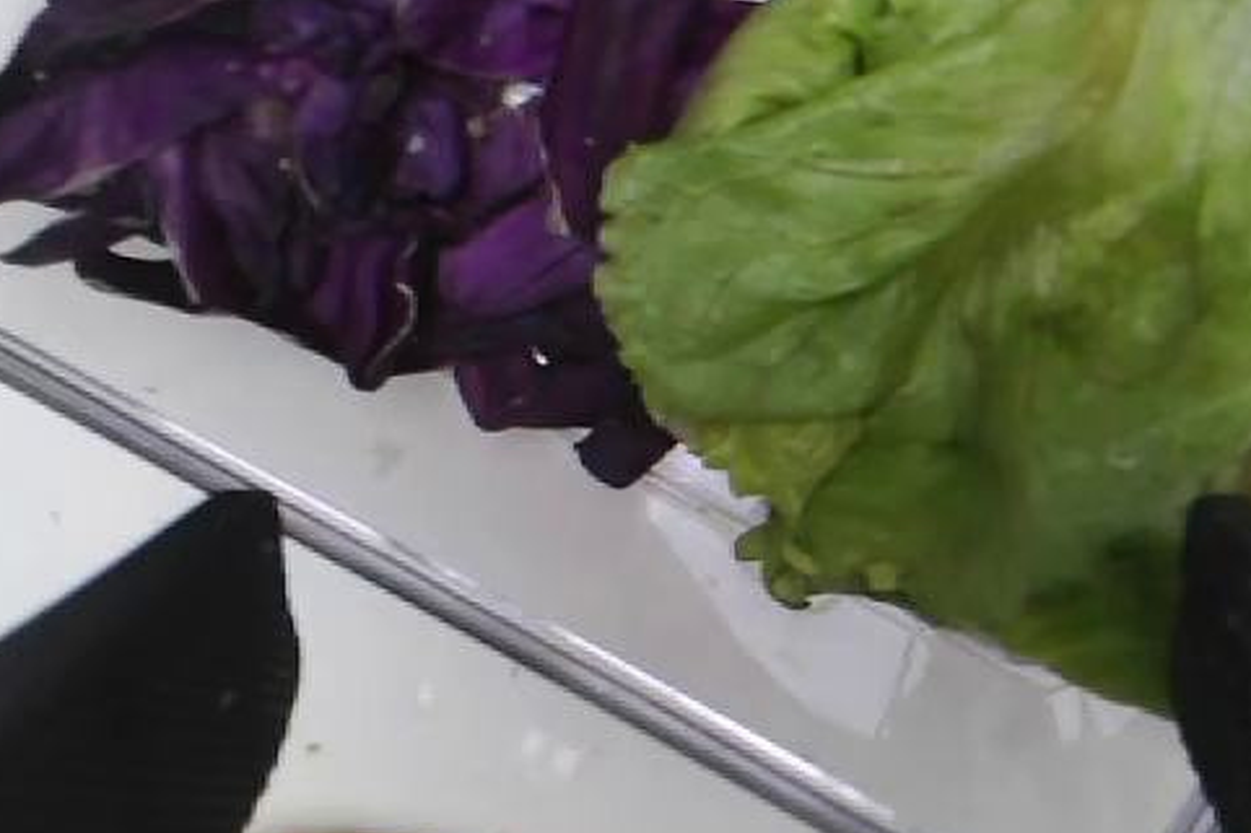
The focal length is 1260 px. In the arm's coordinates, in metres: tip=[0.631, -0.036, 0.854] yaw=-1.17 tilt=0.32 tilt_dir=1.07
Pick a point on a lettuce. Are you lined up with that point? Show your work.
Lettuce: pixel (1068, 229)
Where the gripper would land: (799, 464)
Offset right in the image ≈ 0.033 m
Offset up in the image ≈ 0.029 m
Image right, in the arm's axes = (cos(yaw), sin(yaw)) = (cos(-1.17), sin(-1.17)) = (0.390, -0.921)
Image up, in the arm's axes = (-sin(yaw), cos(yaw)) = (0.921, 0.390)
Move = offset right · image right + offset up · image up = 0.033 · (0.390, -0.921) + 0.029 · (0.921, 0.390) = (0.040, -0.019) m
Goal = tip + move = (0.631, -0.036) + (0.040, -0.019) = (0.671, -0.055) m
Distance to move = √(0.040² + (-0.019)²) = 0.044 m
Lined up (within 0.02 m)? 0.044 ≥ 0.02, so no
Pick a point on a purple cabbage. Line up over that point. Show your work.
Purple cabbage: pixel (395, 22)
Where the gripper would land: (799, 464)
Offset right in the image ≈ -0.057 m
Offset up in the image ≈ 0.056 m
Image right, in the arm's axes = (cos(yaw), sin(yaw)) = (cos(-1.17), sin(-1.17)) = (0.390, -0.921)
Image up, in the arm's axes = (-sin(yaw), cos(yaw)) = (0.921, 0.390)
Move = offset right · image right + offset up · image up = -0.057 · (0.390, -0.921) + 0.056 · (0.921, 0.390) = (0.029, 0.074) m
Goal = tip + move = (0.631, -0.036) + (0.029, 0.074) = (0.660, 0.038) m
Distance to move = √(0.029² + 0.074²) = 0.079 m
Already lined up (within 0.02 m)? 0.079 ≥ 0.02, so no
